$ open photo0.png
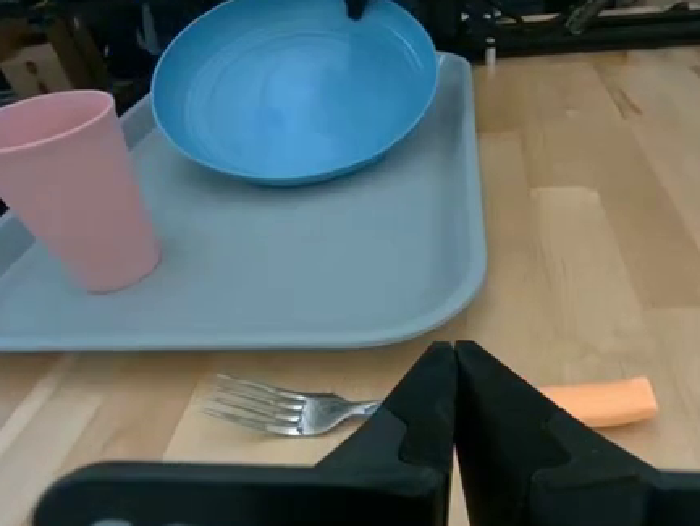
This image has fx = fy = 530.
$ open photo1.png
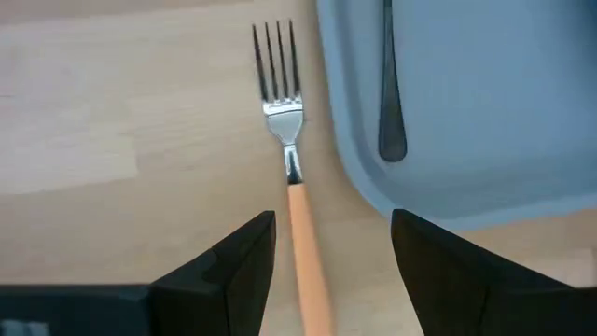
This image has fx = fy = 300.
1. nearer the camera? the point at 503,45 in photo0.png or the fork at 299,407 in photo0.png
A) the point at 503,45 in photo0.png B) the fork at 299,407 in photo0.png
B) the fork at 299,407 in photo0.png
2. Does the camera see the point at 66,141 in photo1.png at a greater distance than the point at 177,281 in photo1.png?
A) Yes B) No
A) Yes
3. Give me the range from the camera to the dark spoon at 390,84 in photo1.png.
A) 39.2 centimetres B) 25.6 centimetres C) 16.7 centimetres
C) 16.7 centimetres
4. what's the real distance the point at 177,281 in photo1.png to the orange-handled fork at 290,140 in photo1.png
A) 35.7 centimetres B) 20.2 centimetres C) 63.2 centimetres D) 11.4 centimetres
D) 11.4 centimetres
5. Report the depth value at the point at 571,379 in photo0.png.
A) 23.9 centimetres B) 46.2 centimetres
A) 23.9 centimetres
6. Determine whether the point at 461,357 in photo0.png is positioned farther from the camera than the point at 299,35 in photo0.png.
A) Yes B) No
B) No
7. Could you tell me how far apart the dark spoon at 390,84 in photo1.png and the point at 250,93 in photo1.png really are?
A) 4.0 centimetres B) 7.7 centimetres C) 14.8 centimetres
B) 7.7 centimetres
